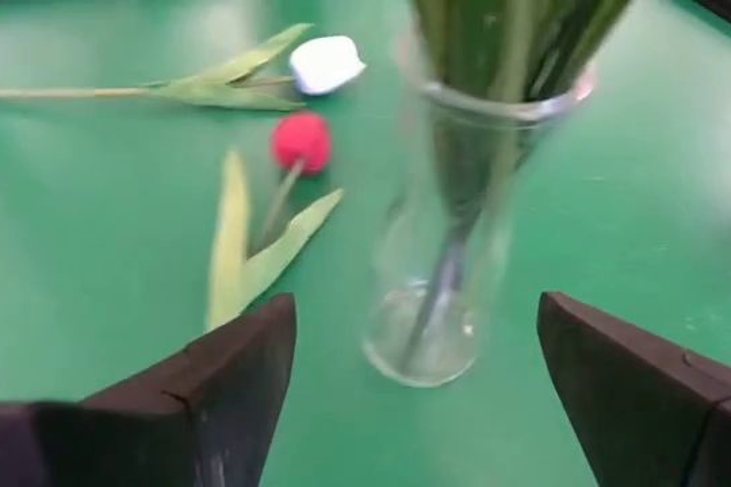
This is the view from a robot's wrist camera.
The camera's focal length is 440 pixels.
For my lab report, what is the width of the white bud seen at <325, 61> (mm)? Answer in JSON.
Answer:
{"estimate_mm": 35}
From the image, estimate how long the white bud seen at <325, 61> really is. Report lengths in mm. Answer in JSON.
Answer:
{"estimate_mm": 50}
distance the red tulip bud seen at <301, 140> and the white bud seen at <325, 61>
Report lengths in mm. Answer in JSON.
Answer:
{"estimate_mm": 78}
